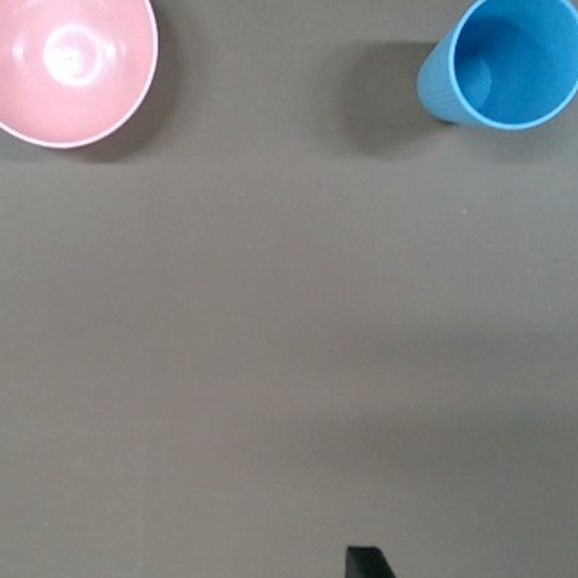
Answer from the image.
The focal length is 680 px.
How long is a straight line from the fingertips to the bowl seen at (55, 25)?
approx. 43.0 centimetres
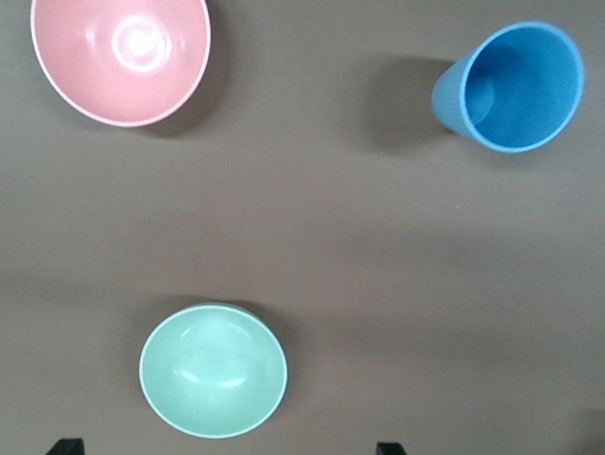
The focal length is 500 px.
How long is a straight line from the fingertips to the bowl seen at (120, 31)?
approx. 37.4 centimetres
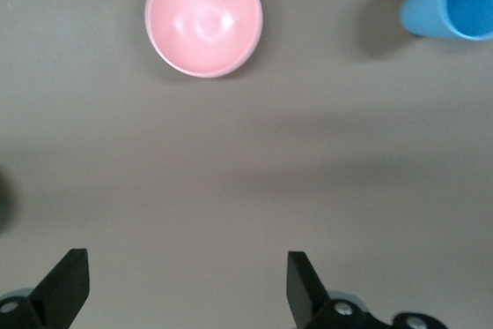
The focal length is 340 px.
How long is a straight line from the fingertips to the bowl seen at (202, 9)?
approx. 35.4 centimetres
